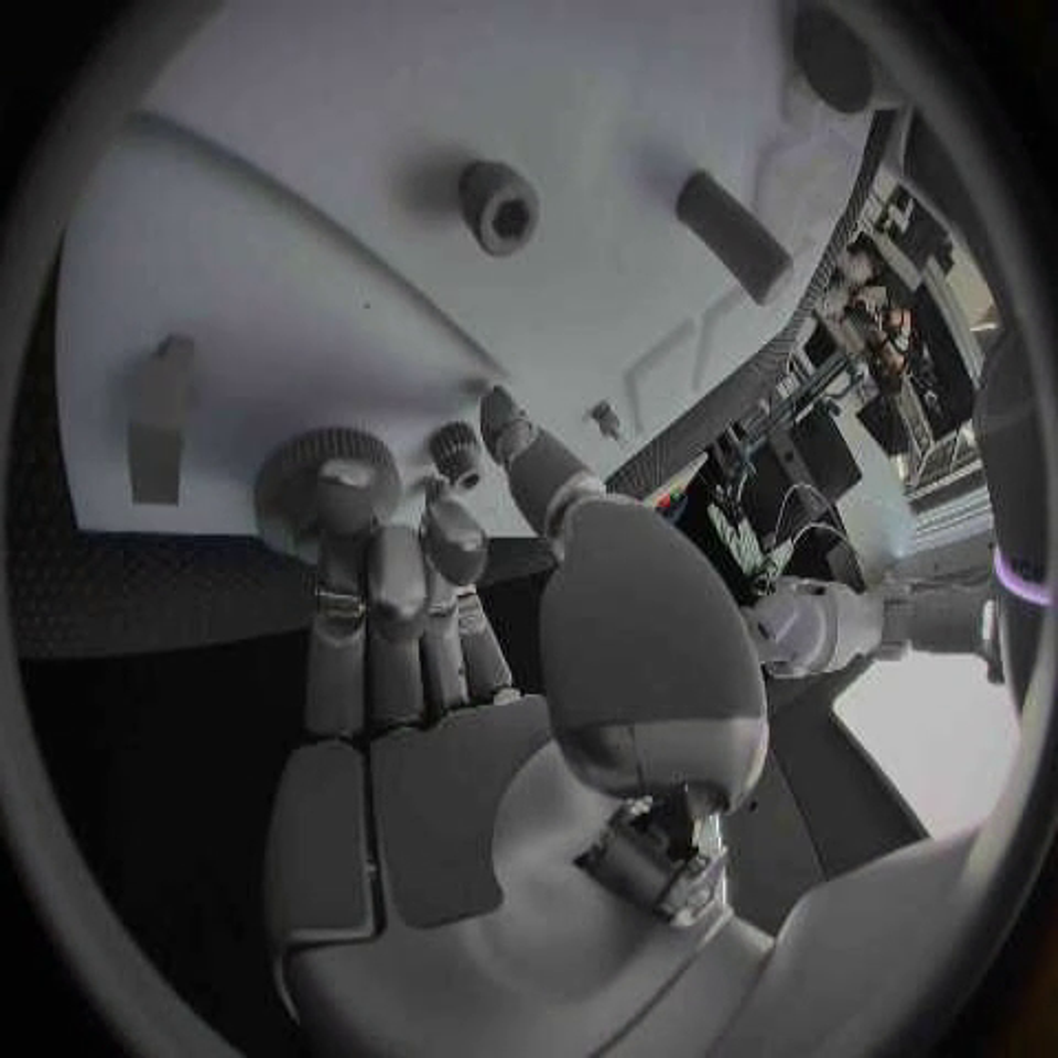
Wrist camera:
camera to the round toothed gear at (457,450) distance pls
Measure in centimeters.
12

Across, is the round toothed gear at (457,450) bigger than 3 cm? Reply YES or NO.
NO

